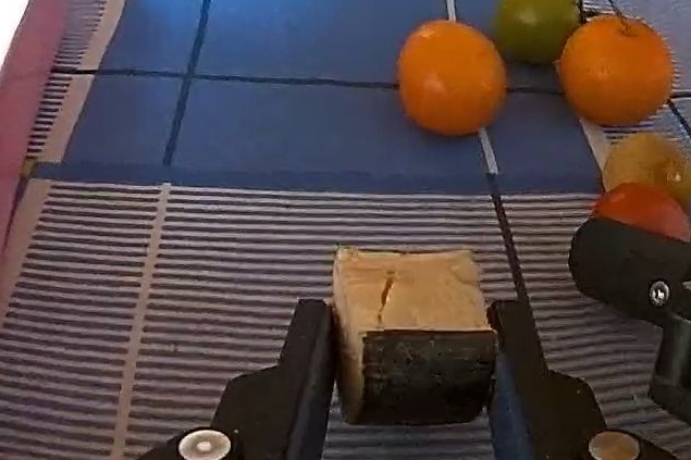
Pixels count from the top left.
[request] Let's figure out how wide the small orange fruit at (449, 65) is. Give it in cm. Tell me briefly.
[reply] It measures about 3.3 cm.
[request] What depth does the camera see the small orange fruit at (449, 65) at (cm)? Tell me briefly.
[reply] Estimated at 19.7 cm.
